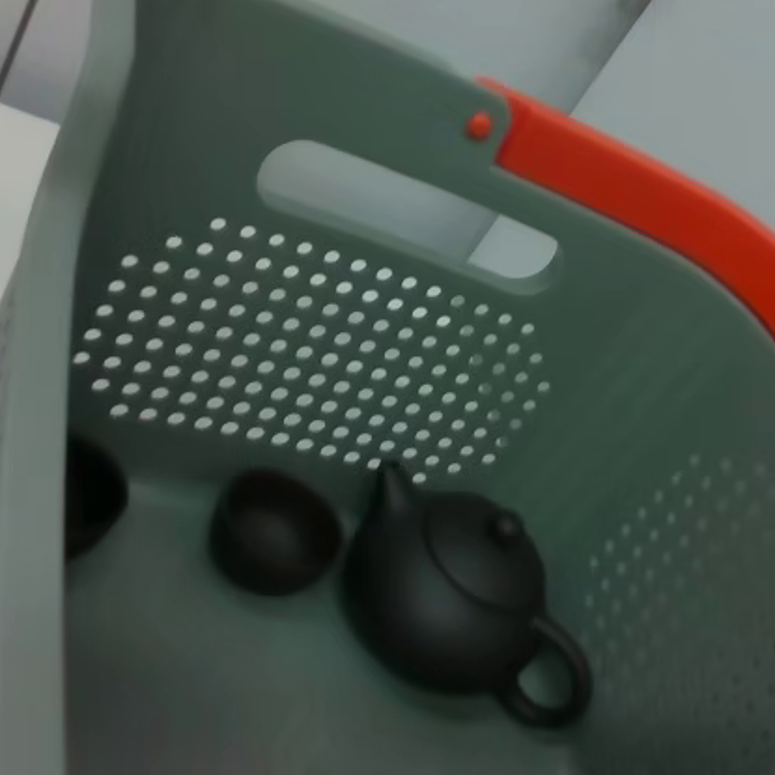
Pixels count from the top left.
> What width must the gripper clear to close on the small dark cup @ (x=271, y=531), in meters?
0.047 m wide.
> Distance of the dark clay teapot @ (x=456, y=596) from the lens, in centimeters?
Depth: 40.0 cm.
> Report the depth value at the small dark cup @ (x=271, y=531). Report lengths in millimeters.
Maybe 413 mm.
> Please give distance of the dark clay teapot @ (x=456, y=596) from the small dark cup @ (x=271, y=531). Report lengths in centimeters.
approx 7.2 cm
